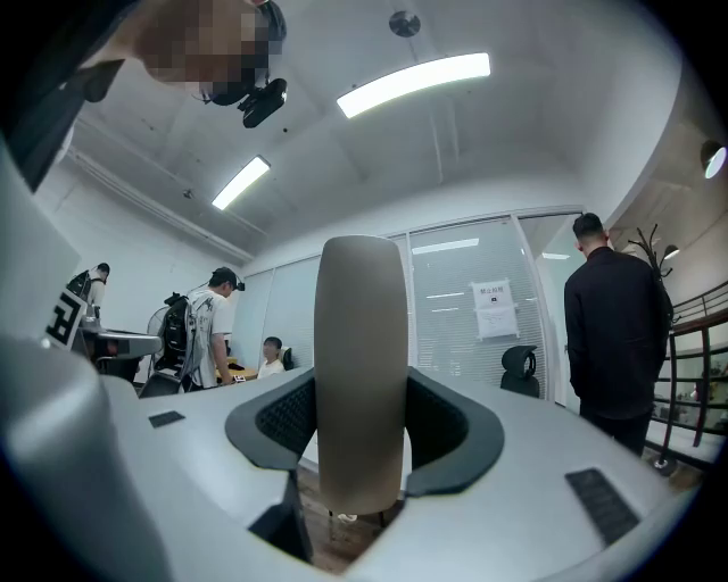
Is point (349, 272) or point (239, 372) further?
point (239, 372)

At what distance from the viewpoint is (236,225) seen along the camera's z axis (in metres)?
3.144

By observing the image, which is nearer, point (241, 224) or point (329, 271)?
point (329, 271)

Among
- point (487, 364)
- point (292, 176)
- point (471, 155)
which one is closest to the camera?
point (487, 364)

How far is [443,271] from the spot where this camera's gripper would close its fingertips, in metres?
1.569

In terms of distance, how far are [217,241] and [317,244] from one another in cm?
200.2

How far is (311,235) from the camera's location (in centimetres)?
251.0

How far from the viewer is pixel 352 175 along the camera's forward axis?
2369 mm

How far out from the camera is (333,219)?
238.5cm

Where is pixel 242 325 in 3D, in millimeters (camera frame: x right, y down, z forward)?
(-2160, 697, 2675)

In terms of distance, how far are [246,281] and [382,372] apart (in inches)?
151.36

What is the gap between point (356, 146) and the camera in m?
1.931

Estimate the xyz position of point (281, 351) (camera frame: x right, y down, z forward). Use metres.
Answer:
(-0.962, 0.763, 1.836)

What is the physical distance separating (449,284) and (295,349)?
186.3cm

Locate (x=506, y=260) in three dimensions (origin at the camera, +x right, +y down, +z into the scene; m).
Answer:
(1.245, -0.226, 1.239)

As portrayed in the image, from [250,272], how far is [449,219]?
3.508 m

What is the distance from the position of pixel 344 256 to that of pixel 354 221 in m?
2.275

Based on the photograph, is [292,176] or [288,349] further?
[292,176]

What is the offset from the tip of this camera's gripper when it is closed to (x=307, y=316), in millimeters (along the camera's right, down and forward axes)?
(-679, 313, 1929)

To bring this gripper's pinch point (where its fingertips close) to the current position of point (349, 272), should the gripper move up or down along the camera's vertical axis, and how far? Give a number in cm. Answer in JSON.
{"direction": "up", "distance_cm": 6.0}

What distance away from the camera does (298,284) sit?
2.295 meters

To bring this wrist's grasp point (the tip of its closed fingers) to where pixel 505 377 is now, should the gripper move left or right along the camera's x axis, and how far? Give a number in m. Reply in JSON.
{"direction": "right", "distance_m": 0.909}

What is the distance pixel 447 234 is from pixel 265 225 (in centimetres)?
367.0

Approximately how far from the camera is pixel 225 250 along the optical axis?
2725 mm

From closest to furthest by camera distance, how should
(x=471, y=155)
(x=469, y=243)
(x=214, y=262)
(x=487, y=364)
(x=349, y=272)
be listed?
(x=349, y=272), (x=487, y=364), (x=469, y=243), (x=471, y=155), (x=214, y=262)

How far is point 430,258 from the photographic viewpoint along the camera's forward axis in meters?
1.573

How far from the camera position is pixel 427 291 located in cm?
149.4
